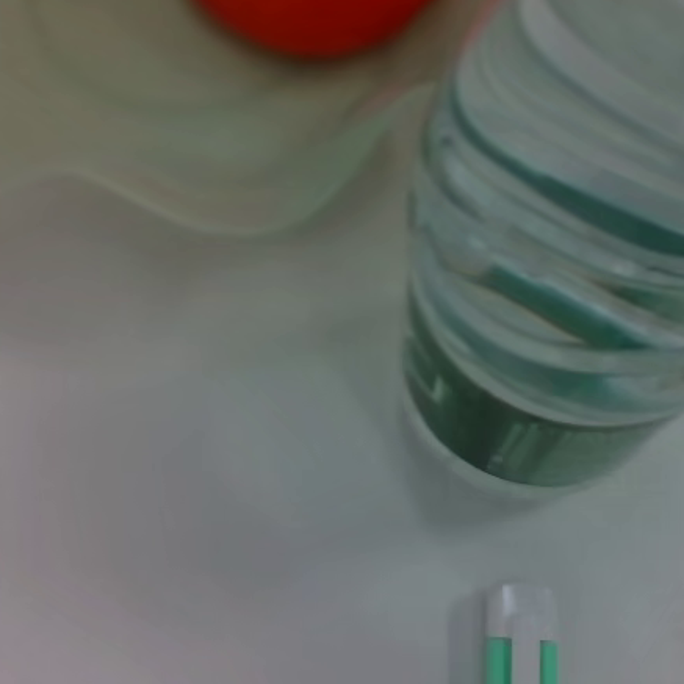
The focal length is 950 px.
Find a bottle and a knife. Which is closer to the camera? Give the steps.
Bottle: pixel (623, 266), depth ≈ 11.6 cm
Knife: pixel (520, 659), depth ≈ 21.5 cm
Comparison: 11.6 < 21.5
Answer: bottle
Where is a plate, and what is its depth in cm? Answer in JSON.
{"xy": [138, 141], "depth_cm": 25.6}
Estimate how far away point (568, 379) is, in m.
0.137
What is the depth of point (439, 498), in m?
0.230
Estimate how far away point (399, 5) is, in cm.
24.2
